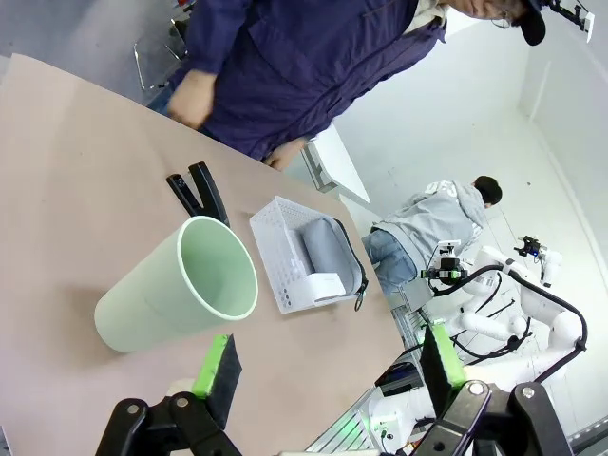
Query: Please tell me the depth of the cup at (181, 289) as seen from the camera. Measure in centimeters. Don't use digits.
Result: Twenty-three centimetres.
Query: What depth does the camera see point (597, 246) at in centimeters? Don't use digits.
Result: Two hundred twenty-three centimetres.
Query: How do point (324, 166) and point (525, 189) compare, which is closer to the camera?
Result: Point (324, 166).
